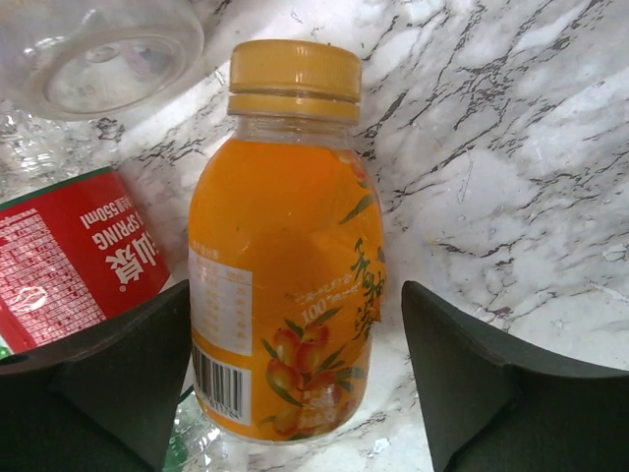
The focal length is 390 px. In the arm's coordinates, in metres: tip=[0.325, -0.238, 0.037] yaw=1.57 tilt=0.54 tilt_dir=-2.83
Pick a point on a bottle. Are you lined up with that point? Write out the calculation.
Bottle: at (287, 267)
Where the gripper would land: (300, 289)
Error right in the image ≈ 0.007 m, after correcting for the viewing angle (in raw pixels, the point is left of the landing spot)
Error up in the image ≈ 0.028 m
Image right, in the arm's axes = (cos(yaw), sin(yaw)) = (cos(1.57), sin(1.57)) = (0.001, 1.000)
Image up, in the arm's axes = (-sin(yaw), cos(yaw)) = (-1.000, 0.001)
Move = error right × image right + error up × image up = 0.007 × (0.001, 1.000) + 0.028 × (-1.000, 0.001) = (-0.028, 0.007) m
New position = tip + move = (0.325, -0.238) + (-0.028, 0.007) = (0.297, -0.231) m
Distance to move = √((-0.028)² + 0.007²) = 0.029 m
Lined up (within 0.02 m)? 0.029 ≥ 0.02, so no
